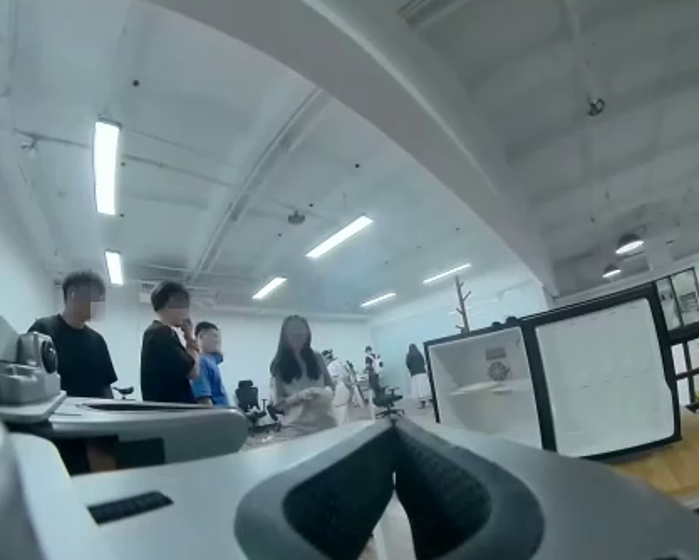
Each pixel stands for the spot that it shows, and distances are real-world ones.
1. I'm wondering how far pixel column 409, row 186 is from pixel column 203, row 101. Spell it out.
nine feet
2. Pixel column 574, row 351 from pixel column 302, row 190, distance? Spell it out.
eleven feet
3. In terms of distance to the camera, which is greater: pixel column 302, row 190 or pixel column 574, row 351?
pixel column 302, row 190
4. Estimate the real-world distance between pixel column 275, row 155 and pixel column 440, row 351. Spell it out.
eight feet
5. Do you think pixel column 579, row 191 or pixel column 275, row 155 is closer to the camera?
pixel column 275, row 155
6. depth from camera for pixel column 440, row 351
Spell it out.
three feet
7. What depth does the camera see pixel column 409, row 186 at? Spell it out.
twelve feet
